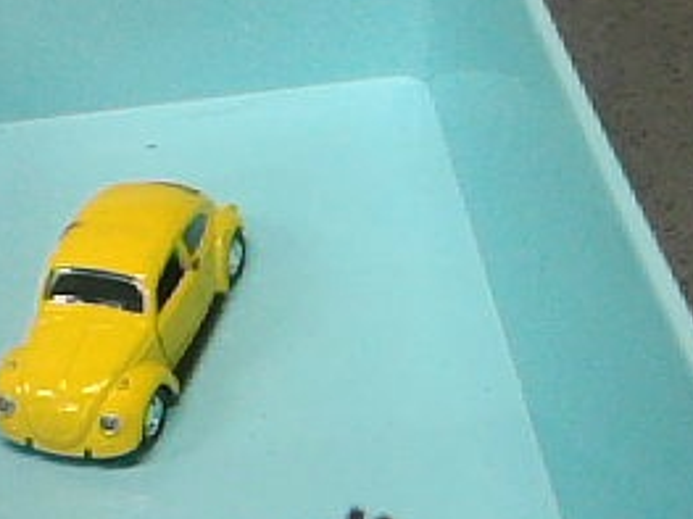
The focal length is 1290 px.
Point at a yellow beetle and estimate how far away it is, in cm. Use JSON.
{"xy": [140, 262], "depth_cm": 35.6}
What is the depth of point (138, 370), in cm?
34.8
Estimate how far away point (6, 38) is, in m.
0.458
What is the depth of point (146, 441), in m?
0.355
